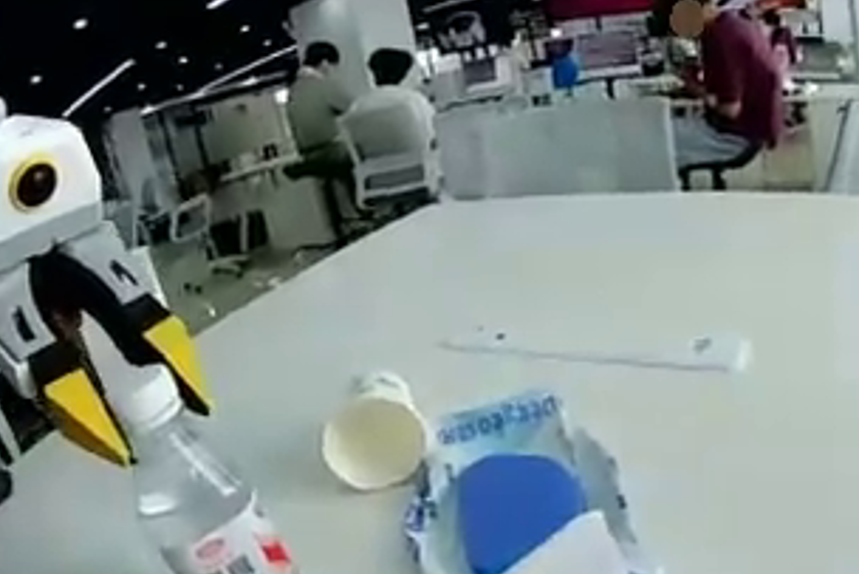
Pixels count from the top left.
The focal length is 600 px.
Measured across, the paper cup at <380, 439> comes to 6.6cm.
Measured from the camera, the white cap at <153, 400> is 21.4cm away.
